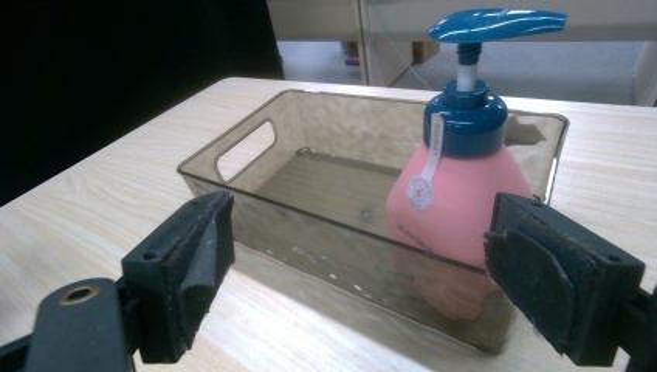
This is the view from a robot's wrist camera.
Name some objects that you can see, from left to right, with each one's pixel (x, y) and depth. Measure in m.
- translucent brown plastic tray: [310, 177], 0.363 m
- pink pump bottle: [442, 203], 0.165 m

